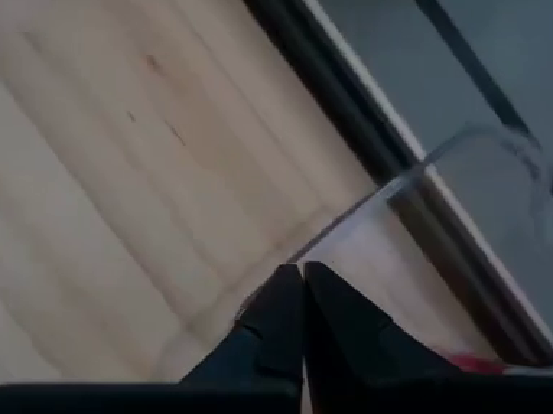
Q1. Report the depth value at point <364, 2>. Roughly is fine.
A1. 126 centimeters.

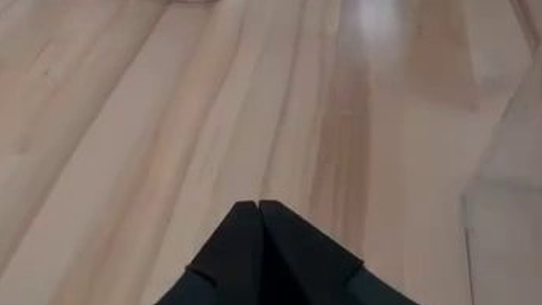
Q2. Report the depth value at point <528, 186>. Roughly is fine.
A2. 29 centimeters.

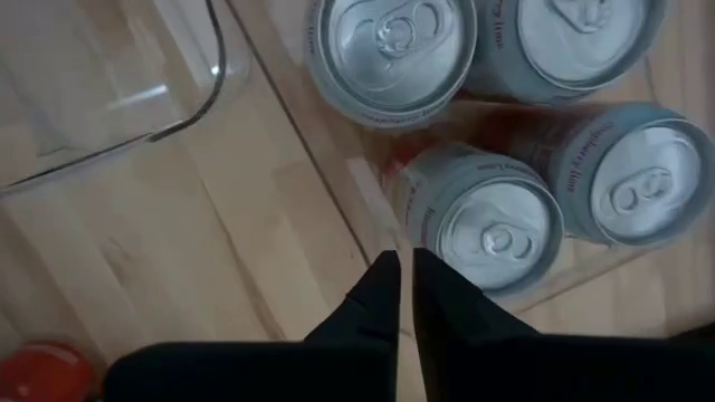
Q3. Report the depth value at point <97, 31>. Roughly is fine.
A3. 23 centimeters.

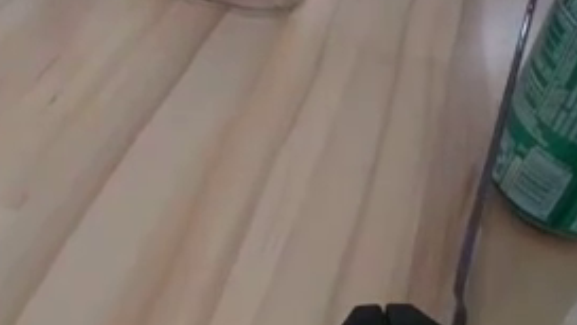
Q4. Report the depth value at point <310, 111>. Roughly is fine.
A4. 31 centimeters.

